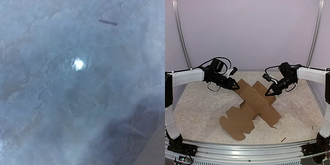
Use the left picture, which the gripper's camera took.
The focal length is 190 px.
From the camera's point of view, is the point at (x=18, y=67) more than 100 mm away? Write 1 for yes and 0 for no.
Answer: 1
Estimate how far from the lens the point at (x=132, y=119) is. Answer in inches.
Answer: It's roughly 11 in from the lens.
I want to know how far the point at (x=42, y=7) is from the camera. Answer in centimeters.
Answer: About 29 cm from the camera.
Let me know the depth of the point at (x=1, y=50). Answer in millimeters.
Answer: I'd estimate 245 mm.
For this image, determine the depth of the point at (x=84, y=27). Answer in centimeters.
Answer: The depth is 30 cm.
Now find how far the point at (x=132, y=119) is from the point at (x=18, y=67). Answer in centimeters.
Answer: It comes to 18 cm.
